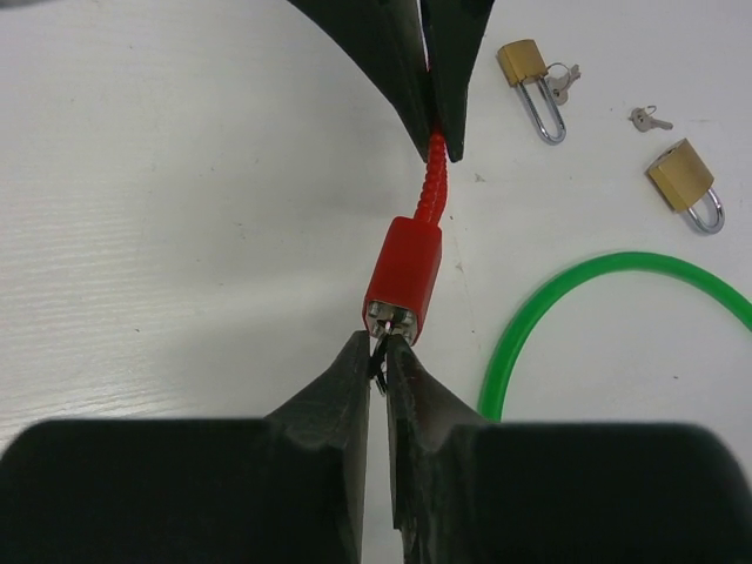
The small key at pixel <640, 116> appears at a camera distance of 35.1 centimetres.
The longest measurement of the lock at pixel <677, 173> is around 7.3 centimetres.
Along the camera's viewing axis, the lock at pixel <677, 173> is 33.3 centimetres out.
